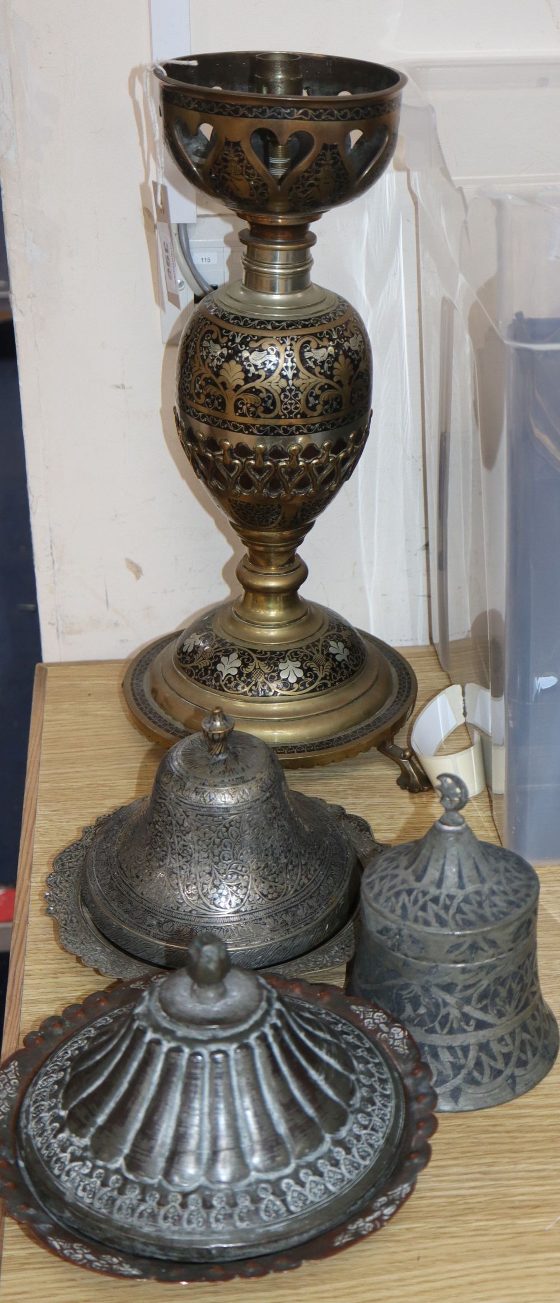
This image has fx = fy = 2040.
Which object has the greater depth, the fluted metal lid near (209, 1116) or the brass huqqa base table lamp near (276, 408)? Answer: The brass huqqa base table lamp
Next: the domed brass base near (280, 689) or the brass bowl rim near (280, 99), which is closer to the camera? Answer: The brass bowl rim
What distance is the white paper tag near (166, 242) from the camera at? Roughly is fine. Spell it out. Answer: One hundred thirty-five centimetres
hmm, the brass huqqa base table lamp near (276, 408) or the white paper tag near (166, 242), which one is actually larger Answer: The brass huqqa base table lamp
